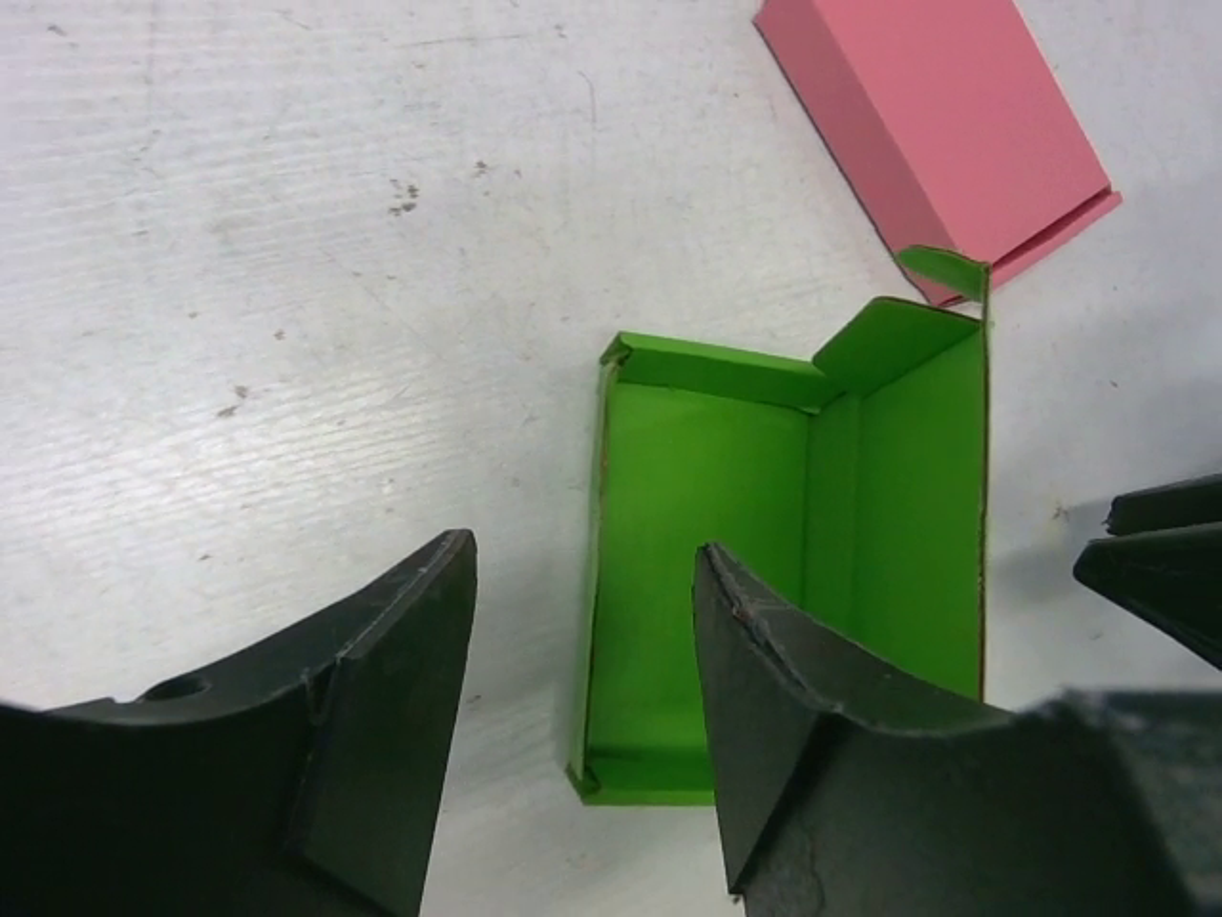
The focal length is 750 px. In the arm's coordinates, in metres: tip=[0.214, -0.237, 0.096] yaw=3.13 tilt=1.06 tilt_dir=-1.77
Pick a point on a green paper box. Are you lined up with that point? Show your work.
Green paper box: at (833, 469)
Going straight down, the gripper lands at: (511, 560)
Offset right in the picture: about 0.099 m
Offset up in the picture: about 0.030 m
Picture right, in the arm's axes = (cos(yaw), sin(yaw)) = (cos(3.13), sin(3.13)) = (-1.000, 0.012)
Picture up, in the arm's axes = (-sin(yaw), cos(yaw)) = (-0.012, -1.000)
Move = offset right * picture right + offset up * picture up = 0.099 * (-1.000, 0.012) + 0.030 * (-0.012, -1.000) = (-0.099, -0.029) m
New position = tip + move = (0.214, -0.237) + (-0.099, -0.029) = (0.115, -0.266) m
Length of the move = sqrt((-0.099)^2 + (-0.029)^2) = 0.103 m
Lined up (within 0.02 m)? 0.103 >= 0.02, so no
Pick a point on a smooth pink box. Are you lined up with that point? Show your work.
Smooth pink box: at (936, 104)
Going straight down, the gripper lands at: (511, 560)
Offset right in the picture: about 0.138 m
Offset up in the picture: about 0.158 m
Picture right, in the arm's axes = (cos(yaw), sin(yaw)) = (cos(3.13), sin(3.13)) = (-1.000, 0.012)
Picture up, in the arm's axes = (-sin(yaw), cos(yaw)) = (-0.012, -1.000)
Move = offset right * picture right + offset up * picture up = 0.138 * (-1.000, 0.012) + 0.158 * (-0.012, -1.000) = (-0.140, -0.156) m
New position = tip + move = (0.214, -0.237) + (-0.140, -0.156) = (0.074, -0.393) m
Length of the move = sqrt((-0.140)^2 + (-0.156)^2) = 0.210 m
Lined up (within 0.02 m)? 0.210 >= 0.02, so no
